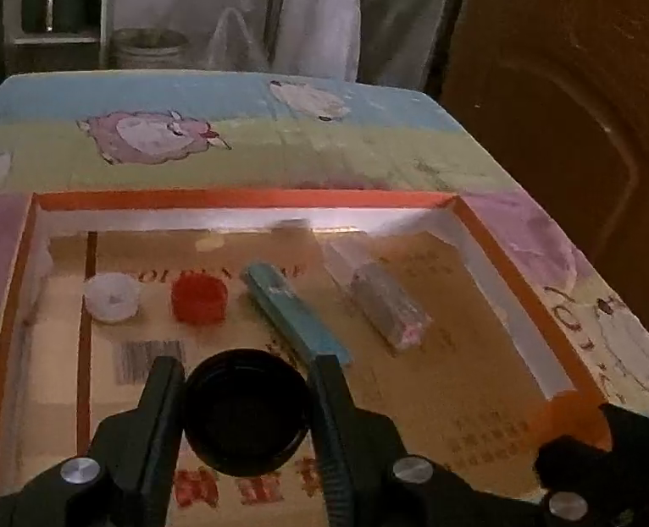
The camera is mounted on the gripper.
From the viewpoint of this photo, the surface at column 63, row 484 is 71 millimeters away.
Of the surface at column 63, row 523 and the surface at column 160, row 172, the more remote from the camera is the surface at column 160, row 172.
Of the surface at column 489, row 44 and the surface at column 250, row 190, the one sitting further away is the surface at column 489, row 44.
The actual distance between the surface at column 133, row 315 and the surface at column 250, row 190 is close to 115 millimeters.
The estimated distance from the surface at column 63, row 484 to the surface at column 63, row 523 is 10 millimeters.
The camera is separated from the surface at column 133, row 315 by 262 millimeters.
